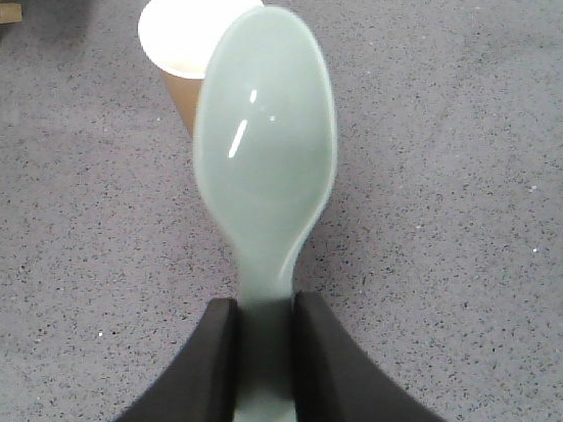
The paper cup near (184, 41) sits 393 mm from the camera.
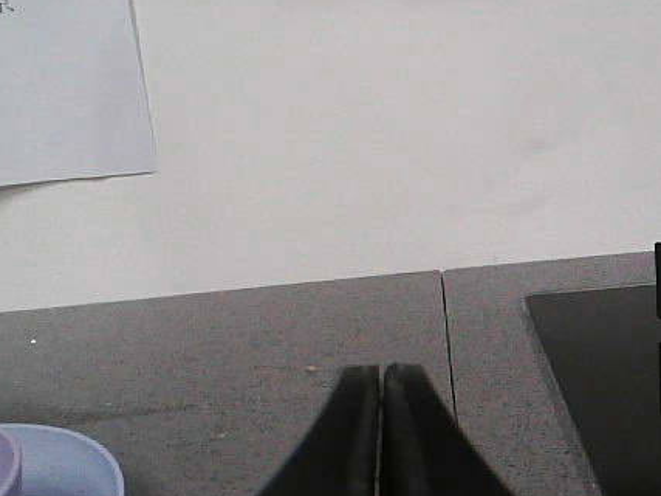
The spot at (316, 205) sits 659 mm from the camera.
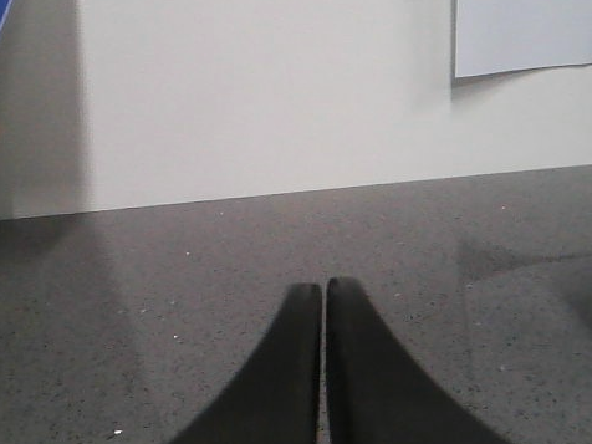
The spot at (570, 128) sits 654 mm from the camera.
